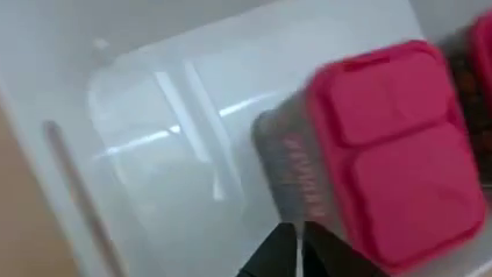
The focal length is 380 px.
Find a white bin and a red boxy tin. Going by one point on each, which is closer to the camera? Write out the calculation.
White bin: at (141, 55), depth ≈ 17.7 cm
Red boxy tin: at (361, 142), depth ≈ 10.8 cm
Depths: 10.8 < 17.7
Answer: red boxy tin
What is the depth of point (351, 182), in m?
0.109
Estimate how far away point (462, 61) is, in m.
0.131
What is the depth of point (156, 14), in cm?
16.8
